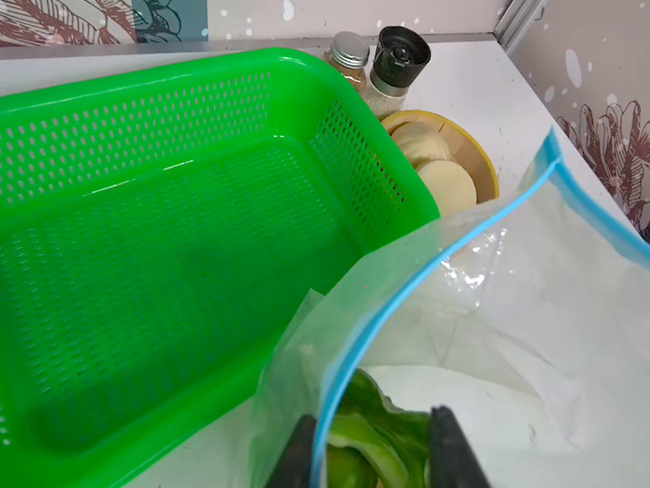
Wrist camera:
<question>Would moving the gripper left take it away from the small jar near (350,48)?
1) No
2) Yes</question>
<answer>1) No</answer>
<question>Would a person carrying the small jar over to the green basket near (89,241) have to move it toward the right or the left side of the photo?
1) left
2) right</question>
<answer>1) left</answer>
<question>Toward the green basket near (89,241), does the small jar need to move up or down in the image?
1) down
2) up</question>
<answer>1) down</answer>
